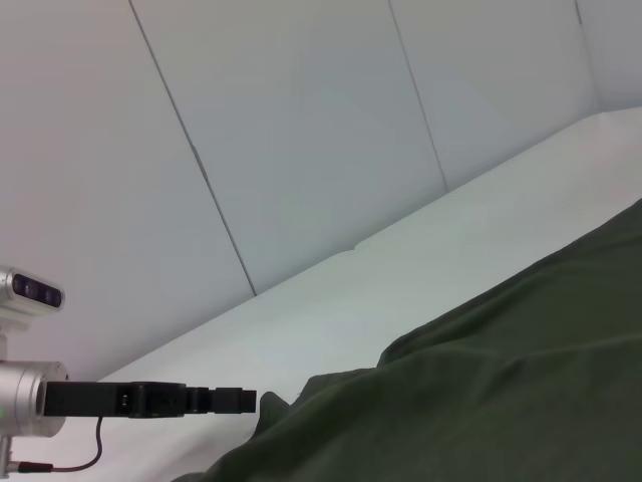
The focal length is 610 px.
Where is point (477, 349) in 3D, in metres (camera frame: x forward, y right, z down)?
(0.487, 0.121, 0.085)

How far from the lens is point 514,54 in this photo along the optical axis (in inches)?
42.44

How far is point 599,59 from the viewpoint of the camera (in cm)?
112.0

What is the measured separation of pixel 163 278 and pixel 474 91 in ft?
2.004

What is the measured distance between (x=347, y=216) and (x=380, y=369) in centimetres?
50.1

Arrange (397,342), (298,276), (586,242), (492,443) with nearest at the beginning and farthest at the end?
(492,443)
(397,342)
(586,242)
(298,276)

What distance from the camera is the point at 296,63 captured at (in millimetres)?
898

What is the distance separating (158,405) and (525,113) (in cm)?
89.3

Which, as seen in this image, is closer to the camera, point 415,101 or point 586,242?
point 586,242

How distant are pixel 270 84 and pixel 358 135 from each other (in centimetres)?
16.3

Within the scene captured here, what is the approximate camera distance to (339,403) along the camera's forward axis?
466mm

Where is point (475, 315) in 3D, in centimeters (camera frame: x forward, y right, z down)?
(54.1, 13.3, 6.4)

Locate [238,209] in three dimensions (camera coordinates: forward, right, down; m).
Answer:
(0.877, -0.128, -0.049)

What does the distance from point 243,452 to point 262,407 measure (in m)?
0.095

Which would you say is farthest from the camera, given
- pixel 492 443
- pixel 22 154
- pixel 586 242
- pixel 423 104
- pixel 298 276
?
pixel 423 104

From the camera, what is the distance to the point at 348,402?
1.532 ft

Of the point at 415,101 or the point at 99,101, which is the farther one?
the point at 415,101

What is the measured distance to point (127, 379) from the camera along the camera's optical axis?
75.8cm

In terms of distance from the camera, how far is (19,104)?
0.741m

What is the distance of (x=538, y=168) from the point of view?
959 mm

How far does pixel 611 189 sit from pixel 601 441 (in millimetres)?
475

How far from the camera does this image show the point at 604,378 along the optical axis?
15.54 inches

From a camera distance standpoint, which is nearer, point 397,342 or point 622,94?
point 397,342
